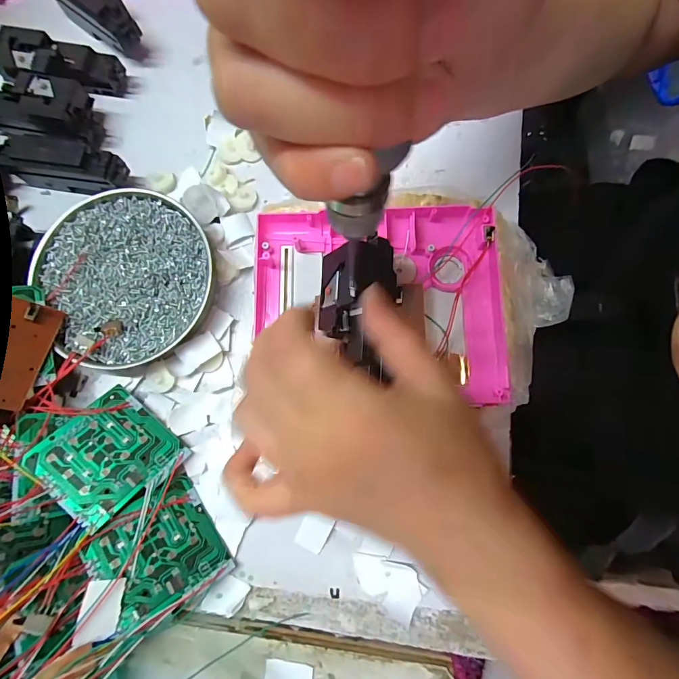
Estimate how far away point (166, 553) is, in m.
0.244
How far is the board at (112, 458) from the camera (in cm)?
25.7
